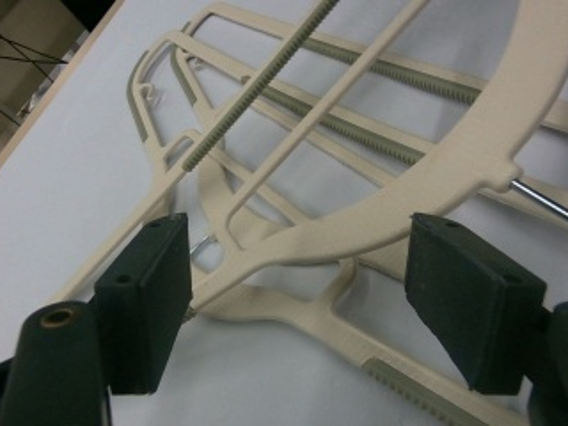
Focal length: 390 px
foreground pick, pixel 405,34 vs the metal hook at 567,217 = the metal hook at 567,217
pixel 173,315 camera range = 3.4in
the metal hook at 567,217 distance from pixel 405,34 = 5.4in
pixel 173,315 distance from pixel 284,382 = 2.9in
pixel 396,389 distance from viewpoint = 5.0in
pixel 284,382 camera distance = 5.7in
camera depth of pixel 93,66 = 15.3in
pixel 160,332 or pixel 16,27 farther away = pixel 16,27
